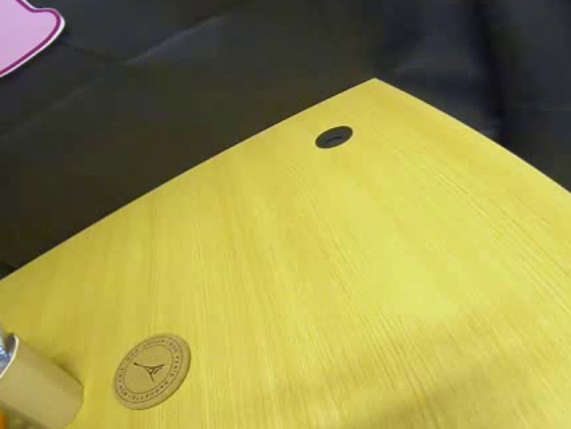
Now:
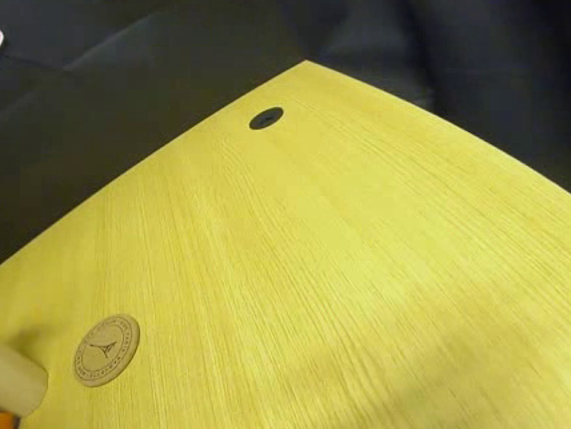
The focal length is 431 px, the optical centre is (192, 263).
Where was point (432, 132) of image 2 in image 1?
[512, 173]
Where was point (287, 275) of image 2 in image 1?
[357, 314]
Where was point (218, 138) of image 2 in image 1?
[281, 153]
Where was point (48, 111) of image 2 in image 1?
[105, 107]
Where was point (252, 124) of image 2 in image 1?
[319, 142]
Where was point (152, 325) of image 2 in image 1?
[205, 350]
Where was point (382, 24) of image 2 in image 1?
[456, 49]
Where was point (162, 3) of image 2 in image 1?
[235, 4]
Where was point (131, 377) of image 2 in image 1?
[178, 404]
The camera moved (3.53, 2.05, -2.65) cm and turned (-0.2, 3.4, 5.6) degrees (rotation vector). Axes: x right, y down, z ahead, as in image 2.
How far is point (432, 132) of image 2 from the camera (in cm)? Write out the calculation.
In image 1: (512, 173)
Lens distortion: too large to triangulate
Depth ~ 36.3 cm
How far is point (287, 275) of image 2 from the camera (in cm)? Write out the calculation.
In image 1: (357, 314)
Lens distortion: too large to triangulate
Depth ~ 35.6 cm
